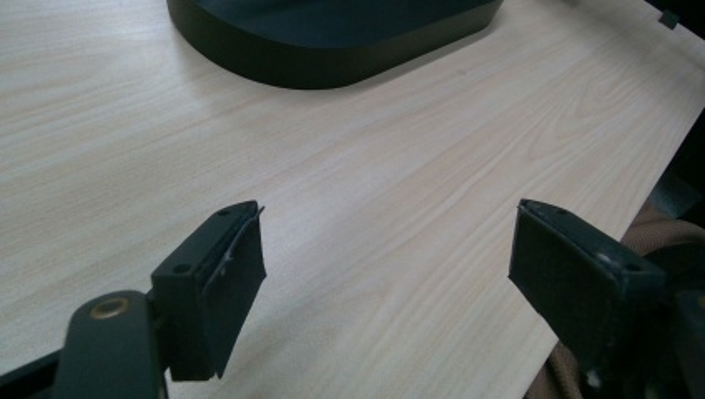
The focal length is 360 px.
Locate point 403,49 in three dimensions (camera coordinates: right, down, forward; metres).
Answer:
(0.033, -0.098, 0.235)

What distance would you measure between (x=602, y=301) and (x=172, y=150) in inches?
6.79

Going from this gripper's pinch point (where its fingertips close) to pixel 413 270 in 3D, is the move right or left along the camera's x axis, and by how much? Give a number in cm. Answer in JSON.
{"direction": "right", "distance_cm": 1.9}

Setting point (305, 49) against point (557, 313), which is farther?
point (305, 49)

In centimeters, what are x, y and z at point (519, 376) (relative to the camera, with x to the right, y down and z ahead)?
(7.3, 7.8, 15.8)

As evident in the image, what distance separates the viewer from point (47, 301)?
0.126 meters

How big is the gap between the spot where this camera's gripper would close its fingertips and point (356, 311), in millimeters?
57

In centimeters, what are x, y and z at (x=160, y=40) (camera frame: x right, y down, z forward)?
(-10.9, -9.0, 20.2)

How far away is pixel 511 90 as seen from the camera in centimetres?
27.1

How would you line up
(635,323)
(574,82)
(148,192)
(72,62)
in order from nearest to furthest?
(635,323)
(148,192)
(72,62)
(574,82)

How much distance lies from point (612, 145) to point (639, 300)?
258 mm

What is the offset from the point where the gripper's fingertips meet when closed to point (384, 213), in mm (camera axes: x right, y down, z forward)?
(7, 0, 70)

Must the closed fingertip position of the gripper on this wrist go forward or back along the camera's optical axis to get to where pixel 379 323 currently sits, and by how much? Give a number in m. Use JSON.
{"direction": "forward", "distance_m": 0.040}

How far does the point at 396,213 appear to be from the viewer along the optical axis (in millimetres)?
185

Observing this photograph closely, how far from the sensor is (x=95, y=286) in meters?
0.132

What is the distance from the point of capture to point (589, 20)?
380mm

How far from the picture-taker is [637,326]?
6.6 centimetres

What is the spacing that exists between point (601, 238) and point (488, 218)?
0.126 meters

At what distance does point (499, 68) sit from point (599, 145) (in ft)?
0.306

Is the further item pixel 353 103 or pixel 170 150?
pixel 353 103

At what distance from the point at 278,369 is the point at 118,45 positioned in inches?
7.32

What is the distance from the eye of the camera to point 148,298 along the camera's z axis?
0.067 m

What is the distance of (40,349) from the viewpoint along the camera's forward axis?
0.390 ft

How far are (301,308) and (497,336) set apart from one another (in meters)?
0.091

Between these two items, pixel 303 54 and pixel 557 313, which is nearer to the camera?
pixel 557 313

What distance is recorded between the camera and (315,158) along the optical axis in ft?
0.621

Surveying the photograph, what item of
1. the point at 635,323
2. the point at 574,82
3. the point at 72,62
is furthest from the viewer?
the point at 574,82
